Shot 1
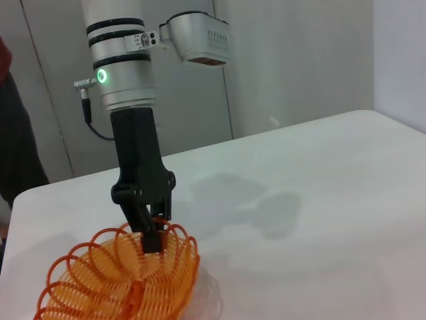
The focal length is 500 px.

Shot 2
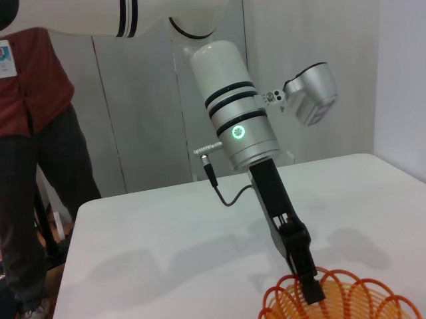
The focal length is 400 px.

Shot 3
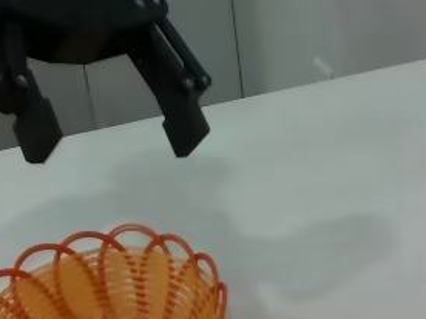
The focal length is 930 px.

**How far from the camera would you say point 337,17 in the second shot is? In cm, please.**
109

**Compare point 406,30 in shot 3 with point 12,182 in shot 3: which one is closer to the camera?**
point 12,182 in shot 3

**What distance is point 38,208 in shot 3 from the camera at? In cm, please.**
67

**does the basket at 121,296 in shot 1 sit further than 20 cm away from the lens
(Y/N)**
Y

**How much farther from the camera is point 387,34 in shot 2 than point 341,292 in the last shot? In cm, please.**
18

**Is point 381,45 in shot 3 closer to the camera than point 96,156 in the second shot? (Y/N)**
Y

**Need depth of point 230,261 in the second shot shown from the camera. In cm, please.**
55

